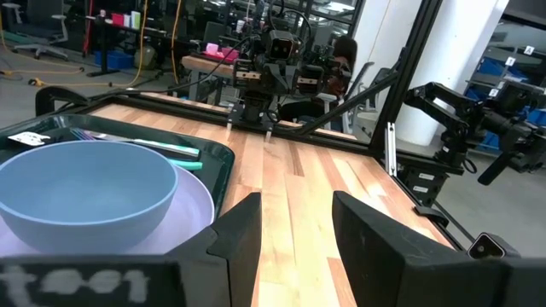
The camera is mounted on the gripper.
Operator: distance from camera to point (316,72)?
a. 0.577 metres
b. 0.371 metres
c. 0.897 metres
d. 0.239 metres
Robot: a. 0.577 metres
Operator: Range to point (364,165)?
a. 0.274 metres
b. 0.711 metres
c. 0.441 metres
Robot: b. 0.711 metres
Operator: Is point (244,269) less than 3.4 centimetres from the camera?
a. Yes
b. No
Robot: b. No
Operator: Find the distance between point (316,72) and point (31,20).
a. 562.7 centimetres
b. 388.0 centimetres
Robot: a. 562.7 centimetres
